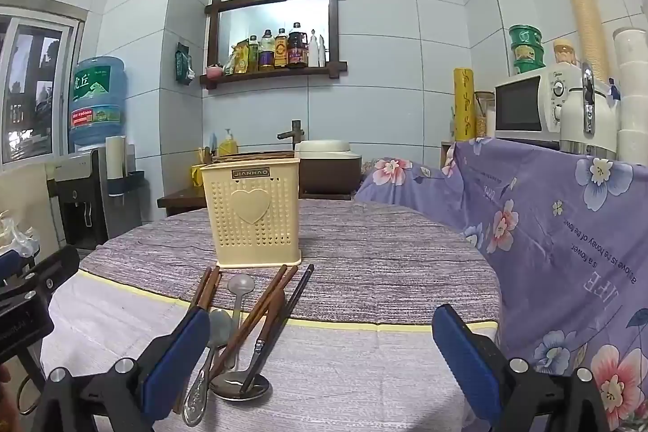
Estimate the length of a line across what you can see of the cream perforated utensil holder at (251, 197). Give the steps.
Physical size ≈ 13.0 cm
Edges: (209, 215), (298, 211)
Size in the image = √((298 - 209)² + (215 - 211)²) = 89 px
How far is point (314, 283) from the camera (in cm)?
35.8
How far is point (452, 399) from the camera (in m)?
0.165
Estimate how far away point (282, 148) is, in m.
1.367
